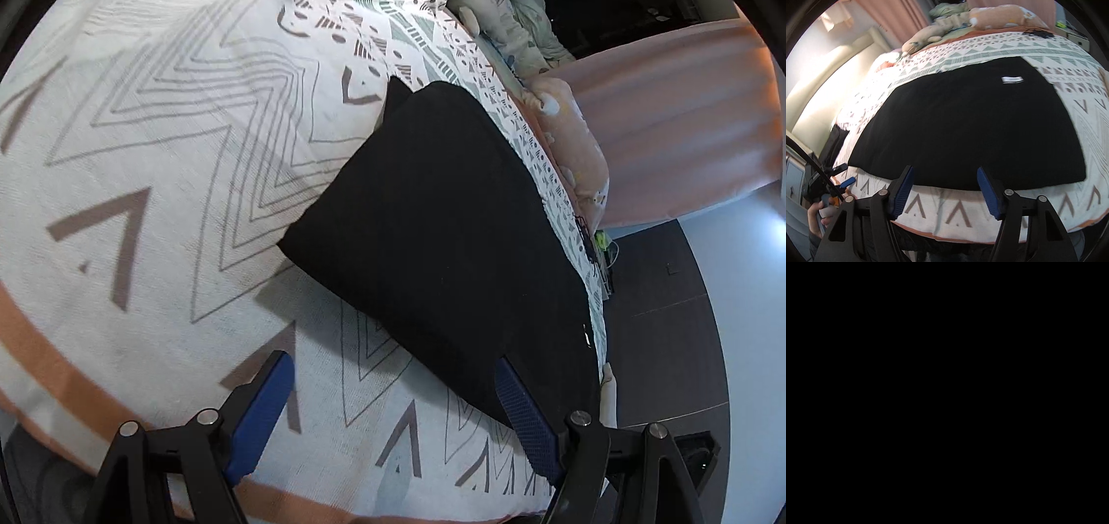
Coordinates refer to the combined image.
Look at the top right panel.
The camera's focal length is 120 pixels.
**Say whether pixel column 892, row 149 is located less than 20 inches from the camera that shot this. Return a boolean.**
True

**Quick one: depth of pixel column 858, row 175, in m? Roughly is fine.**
0.26 metres.

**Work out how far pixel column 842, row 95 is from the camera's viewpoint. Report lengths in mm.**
787 millimetres.

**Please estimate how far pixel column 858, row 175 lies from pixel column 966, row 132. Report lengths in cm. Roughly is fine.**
28 centimetres.

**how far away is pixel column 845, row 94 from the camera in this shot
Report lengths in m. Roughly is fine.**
0.82 metres.

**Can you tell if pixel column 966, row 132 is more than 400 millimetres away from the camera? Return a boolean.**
False

